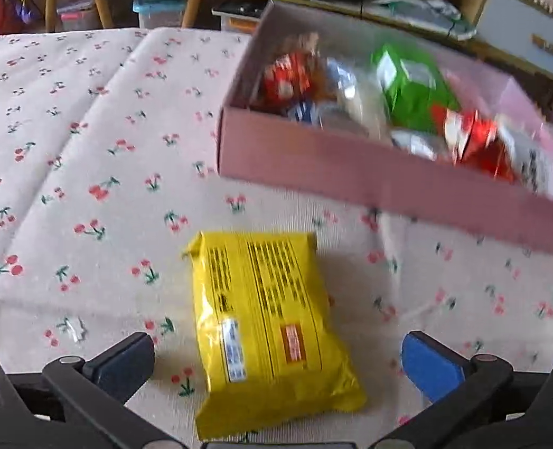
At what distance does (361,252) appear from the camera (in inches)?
7.91

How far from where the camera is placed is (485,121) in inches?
8.06

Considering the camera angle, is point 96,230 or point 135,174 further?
point 135,174

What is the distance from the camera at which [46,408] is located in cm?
7.7

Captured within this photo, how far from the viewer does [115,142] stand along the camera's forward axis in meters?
0.227

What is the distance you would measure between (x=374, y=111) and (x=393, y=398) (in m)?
0.176

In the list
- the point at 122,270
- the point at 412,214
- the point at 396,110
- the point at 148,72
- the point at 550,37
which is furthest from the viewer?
the point at 550,37

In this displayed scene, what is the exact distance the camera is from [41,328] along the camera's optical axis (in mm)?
145

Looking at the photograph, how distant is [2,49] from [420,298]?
43.5 centimetres

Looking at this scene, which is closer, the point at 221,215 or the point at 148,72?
the point at 221,215

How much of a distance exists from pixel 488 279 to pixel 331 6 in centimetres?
89.3

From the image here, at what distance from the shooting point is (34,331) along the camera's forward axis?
5.66 inches

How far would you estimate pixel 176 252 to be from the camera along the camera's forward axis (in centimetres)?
18.2

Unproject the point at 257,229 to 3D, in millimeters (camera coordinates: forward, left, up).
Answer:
(199, 10, -2)

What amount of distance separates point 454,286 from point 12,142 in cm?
29.0

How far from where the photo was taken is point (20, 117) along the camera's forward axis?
23.5 centimetres

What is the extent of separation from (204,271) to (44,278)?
0.082 meters

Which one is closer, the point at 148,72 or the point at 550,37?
the point at 148,72

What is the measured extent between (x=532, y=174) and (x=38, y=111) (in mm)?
356

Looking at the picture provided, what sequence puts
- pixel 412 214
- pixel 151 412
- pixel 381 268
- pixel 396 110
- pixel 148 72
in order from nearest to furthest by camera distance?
pixel 151 412 → pixel 381 268 → pixel 412 214 → pixel 396 110 → pixel 148 72

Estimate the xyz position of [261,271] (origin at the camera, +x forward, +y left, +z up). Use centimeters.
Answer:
(15.4, 0.6, -1.8)

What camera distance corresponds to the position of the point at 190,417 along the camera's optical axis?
0.134m

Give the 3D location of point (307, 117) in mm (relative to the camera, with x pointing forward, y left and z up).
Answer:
(219, -17, 62)
